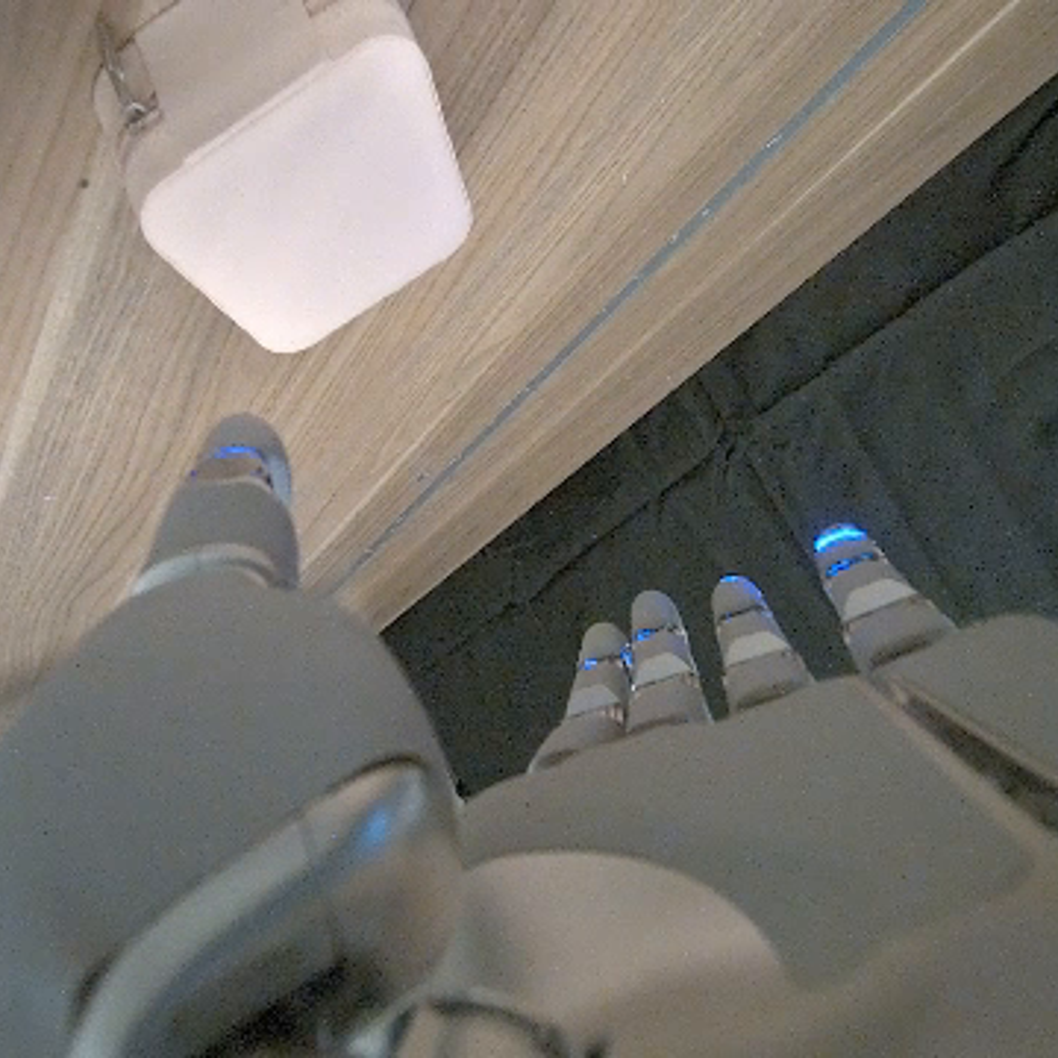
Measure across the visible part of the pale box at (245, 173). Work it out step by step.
Real span ≈ 10.0 cm
Opposite edges: (132, 208), (442, 115)
Span in pixels = √((442 - 132)² + (208 - 115)²) = 324 px
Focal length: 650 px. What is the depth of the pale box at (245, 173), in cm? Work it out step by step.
Depth = focal length × real span / span in pixels = 650 × 10.0 / 324 = 20.1 cm
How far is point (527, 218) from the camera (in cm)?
36.2
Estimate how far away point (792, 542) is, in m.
0.776
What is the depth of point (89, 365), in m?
0.295
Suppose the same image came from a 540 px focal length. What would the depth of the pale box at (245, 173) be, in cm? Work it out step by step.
Depth = focal length × real span / span in pixels = 540 × 10.0 / 324 = 16.7 cm
